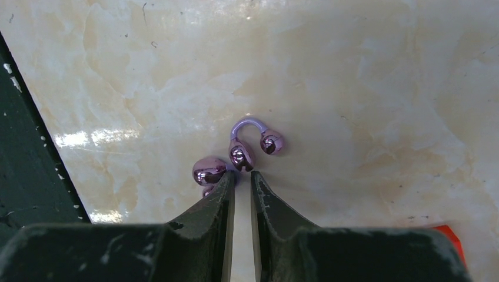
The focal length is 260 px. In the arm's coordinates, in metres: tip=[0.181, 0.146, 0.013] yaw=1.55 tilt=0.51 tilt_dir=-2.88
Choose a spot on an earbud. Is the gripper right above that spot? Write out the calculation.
Earbud: pixel (241, 155)
Where the gripper would land: (243, 175)
Error right in the picture ≈ 0.000 m
Error up in the picture ≈ 0.016 m
Picture right, in the arm's axes = (cos(yaw), sin(yaw)) = (cos(1.55), sin(1.55)) = (0.021, 1.000)
Picture up, in the arm's axes = (-sin(yaw), cos(yaw)) = (-1.000, 0.021)
Move = error right × picture right + error up × picture up = 0.000 × (0.021, 1.000) + 0.016 × (-1.000, 0.021) = (-0.016, 0.000) m
Goal = tip + move = (0.181, 0.146) + (-0.016, 0.000) = (0.165, 0.146) m
Distance to move = √((-0.016)² + 0.000²) = 0.016 m
Lined up (within 0.02 m)? 0.016 < 0.02, so yes
